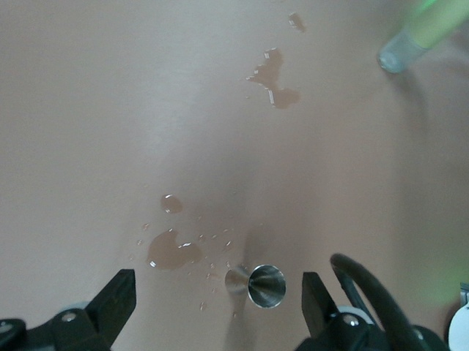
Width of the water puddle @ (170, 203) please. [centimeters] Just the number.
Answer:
3.1
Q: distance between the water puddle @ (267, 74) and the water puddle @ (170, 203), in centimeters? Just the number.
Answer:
32.0
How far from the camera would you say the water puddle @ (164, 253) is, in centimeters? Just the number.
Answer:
41.2
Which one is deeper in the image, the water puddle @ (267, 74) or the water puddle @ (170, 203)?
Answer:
water puddle @ (267, 74)
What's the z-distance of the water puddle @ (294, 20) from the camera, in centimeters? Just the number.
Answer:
62.8
